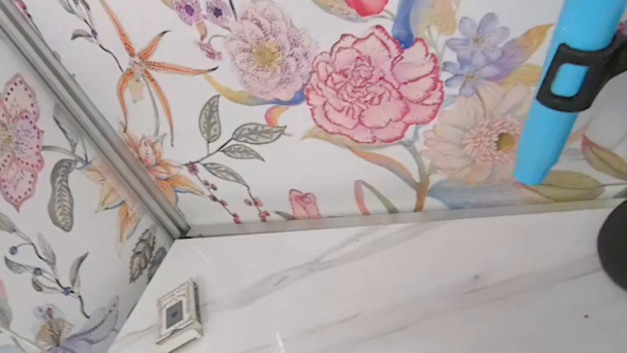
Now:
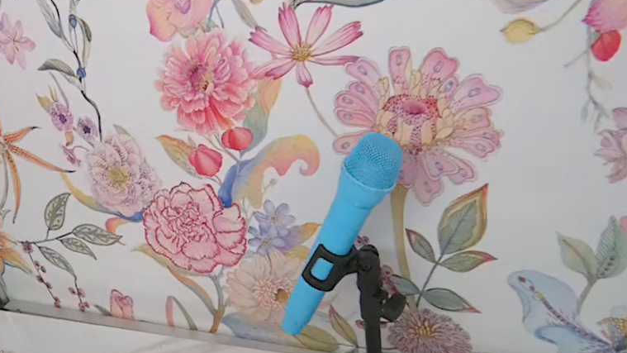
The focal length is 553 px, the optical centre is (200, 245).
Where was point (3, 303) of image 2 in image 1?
[185, 232]
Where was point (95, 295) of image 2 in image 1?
[273, 201]
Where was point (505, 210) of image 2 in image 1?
out of view
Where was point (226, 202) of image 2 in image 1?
[406, 40]
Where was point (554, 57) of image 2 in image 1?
out of view
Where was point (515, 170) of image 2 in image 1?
out of view
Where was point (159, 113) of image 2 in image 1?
out of view
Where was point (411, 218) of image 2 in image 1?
out of view
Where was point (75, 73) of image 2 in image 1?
out of view
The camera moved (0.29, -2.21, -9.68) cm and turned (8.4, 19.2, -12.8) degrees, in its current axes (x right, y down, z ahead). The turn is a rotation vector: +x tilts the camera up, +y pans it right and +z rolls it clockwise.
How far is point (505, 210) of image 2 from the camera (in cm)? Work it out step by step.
Match in image 1: out of view, so can't triangulate
Depth ≈ 53.0 cm
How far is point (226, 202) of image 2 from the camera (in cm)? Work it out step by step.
Match in image 1: (406, 40)
Lens distortion: small, but non-square pixels can throw off triangulation
Depth ≈ 66.9 cm
